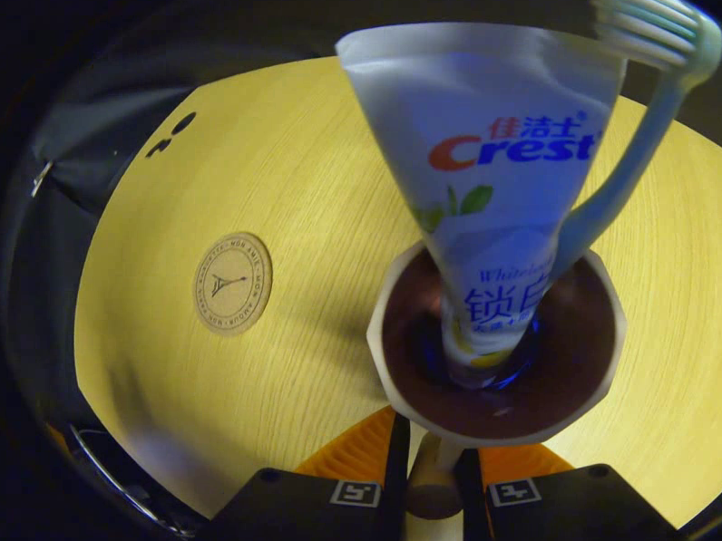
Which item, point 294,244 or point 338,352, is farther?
point 294,244

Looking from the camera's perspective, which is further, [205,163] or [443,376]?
[205,163]

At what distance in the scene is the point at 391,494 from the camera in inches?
2.54

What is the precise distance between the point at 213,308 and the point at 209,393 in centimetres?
8.3

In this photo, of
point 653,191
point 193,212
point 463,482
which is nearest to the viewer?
point 463,482

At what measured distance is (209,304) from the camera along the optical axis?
232mm

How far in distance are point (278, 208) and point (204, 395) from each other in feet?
0.637

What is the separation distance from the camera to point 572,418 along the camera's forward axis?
60mm

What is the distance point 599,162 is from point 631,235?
0.077 metres

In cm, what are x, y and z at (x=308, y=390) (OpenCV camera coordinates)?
(-3.9, 9.0, 18.1)

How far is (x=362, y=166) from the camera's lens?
0.731 feet

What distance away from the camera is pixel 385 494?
0.064 m

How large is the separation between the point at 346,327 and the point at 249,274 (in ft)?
0.317

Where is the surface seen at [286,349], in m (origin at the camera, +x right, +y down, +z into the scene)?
(-0.055, 0.061, 0.195)

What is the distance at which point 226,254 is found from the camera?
0.242 meters

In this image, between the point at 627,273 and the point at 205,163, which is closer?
the point at 627,273

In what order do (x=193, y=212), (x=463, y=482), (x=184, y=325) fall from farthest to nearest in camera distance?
(x=193, y=212) → (x=184, y=325) → (x=463, y=482)

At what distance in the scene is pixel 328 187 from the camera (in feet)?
0.741

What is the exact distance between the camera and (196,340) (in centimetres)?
22.8

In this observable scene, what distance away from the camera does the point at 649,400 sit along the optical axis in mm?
101

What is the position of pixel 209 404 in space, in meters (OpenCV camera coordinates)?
(-0.140, 0.126, 0.205)

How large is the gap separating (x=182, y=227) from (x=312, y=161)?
0.556 feet

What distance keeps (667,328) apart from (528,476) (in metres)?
0.164
